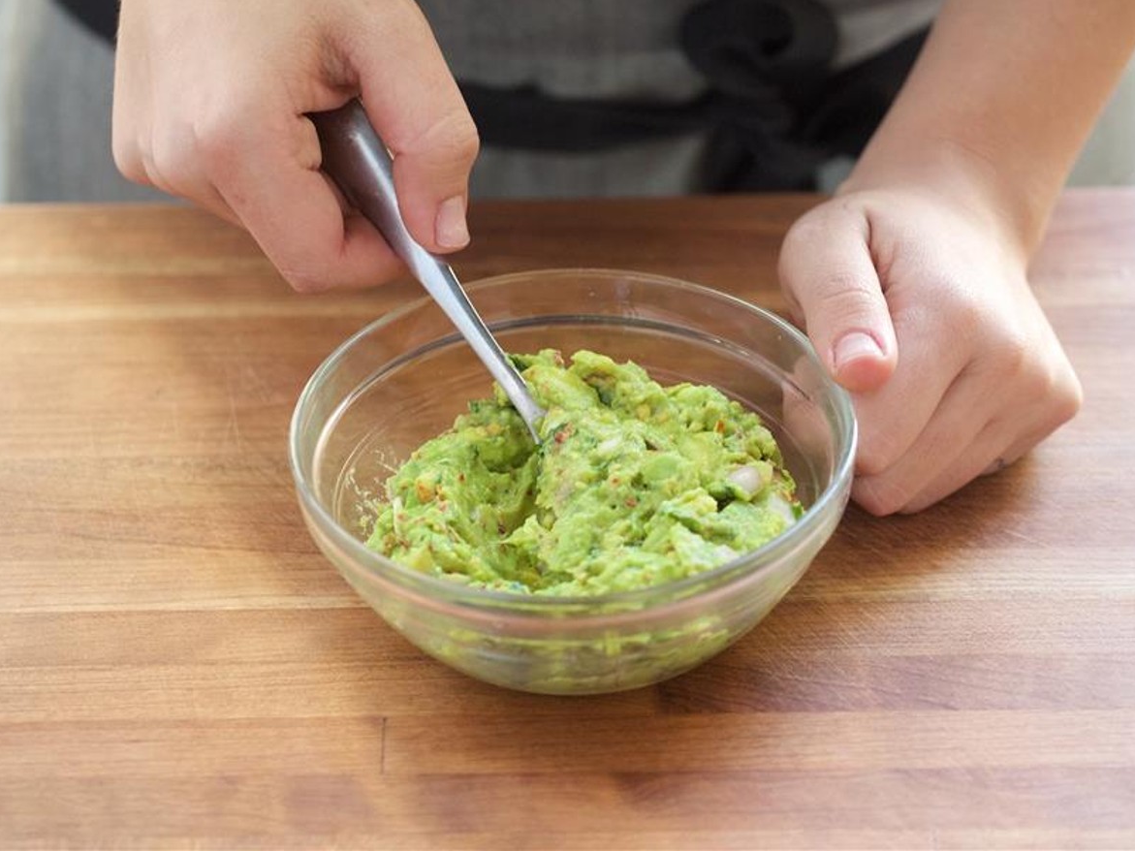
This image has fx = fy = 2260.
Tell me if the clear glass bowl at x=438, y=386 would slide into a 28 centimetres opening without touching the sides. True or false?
True.
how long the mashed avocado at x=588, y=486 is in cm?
11.3 centimetres.
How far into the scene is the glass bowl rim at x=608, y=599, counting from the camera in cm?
57.3 centimetres.
